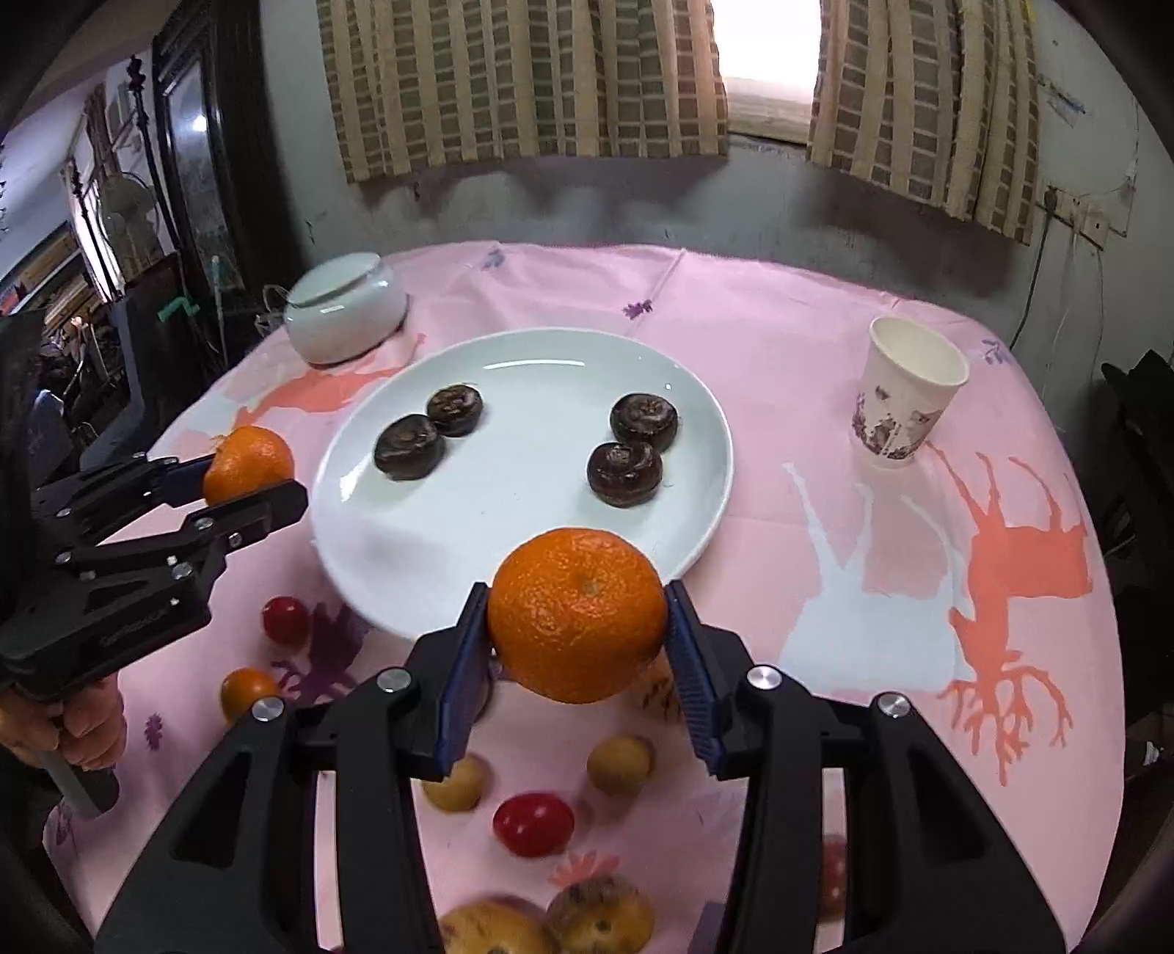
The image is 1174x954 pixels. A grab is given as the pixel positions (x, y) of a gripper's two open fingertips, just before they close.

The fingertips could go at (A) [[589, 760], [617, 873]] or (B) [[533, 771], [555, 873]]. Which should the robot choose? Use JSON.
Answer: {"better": "B", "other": "misses"}

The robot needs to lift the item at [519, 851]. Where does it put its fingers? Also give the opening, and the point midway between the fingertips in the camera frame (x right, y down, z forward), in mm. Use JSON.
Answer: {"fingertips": [[515, 772], [564, 874]], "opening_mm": 52, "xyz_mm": [-18, 143, 147]}

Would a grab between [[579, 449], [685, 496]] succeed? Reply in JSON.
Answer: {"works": true}

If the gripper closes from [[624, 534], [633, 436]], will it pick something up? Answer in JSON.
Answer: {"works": false, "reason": "blocked"}

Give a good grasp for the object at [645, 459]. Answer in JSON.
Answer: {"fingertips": [[567, 475], [685, 486]]}

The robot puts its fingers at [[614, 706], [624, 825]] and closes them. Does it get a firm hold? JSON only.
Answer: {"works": true}

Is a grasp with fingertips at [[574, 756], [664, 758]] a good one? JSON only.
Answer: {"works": true}

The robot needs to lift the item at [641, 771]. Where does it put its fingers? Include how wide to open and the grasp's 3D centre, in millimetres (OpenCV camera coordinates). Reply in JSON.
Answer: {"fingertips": [[555, 751], [683, 776]], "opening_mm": 56, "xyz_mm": [16, 121, 163]}

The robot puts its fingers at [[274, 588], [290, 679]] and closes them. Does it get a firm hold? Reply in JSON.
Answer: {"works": false, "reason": "blocked"}

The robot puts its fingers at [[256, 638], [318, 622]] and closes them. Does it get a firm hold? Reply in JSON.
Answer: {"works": false, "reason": "blocked"}

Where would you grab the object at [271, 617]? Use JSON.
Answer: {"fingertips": [[280, 583], [302, 674]]}

